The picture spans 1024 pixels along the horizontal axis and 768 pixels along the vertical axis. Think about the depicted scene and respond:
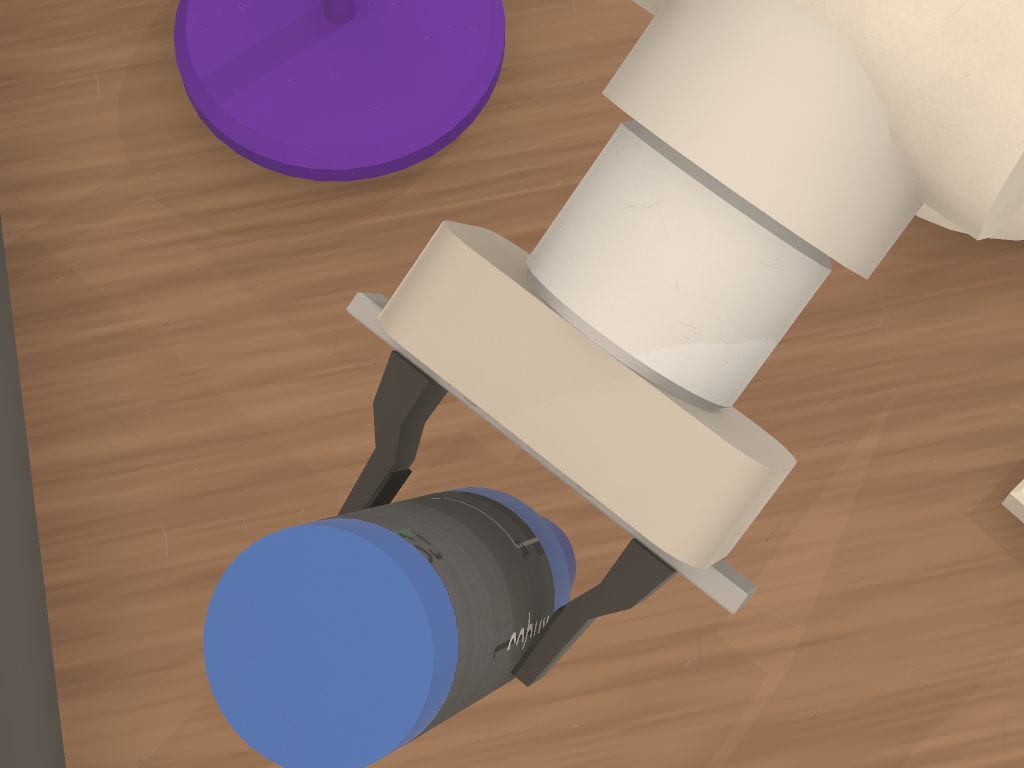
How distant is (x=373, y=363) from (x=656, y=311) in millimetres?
208

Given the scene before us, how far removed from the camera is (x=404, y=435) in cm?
42.0

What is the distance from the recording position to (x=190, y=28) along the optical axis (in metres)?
0.60

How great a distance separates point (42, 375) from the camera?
1.859 feet

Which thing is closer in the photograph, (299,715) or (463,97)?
(299,715)

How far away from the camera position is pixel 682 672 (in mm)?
527

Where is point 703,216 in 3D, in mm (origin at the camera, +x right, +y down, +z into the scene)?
(41, -36, 371)

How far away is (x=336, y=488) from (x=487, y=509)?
140 mm

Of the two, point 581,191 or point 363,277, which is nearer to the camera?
point 581,191

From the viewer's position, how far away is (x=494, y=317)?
39.0 centimetres

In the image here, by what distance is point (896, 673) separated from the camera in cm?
52.7

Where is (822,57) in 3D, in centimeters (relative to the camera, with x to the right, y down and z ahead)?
(6.4, -6.8, 35.5)

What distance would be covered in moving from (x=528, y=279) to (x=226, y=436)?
18.8 cm

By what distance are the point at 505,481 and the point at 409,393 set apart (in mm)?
143

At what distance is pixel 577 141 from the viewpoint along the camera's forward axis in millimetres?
603

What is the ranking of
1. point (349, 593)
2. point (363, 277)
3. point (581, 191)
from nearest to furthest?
point (349, 593), point (581, 191), point (363, 277)

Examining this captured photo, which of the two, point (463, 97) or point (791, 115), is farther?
point (463, 97)

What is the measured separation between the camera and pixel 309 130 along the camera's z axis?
1.914 ft

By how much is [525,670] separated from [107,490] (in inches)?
7.76

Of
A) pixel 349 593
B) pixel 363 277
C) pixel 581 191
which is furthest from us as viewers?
pixel 363 277

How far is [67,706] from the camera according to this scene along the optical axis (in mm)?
523

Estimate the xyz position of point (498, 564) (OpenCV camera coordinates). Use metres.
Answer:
(-0.003, 0.042, 0.395)

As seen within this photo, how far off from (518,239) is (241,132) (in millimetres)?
101
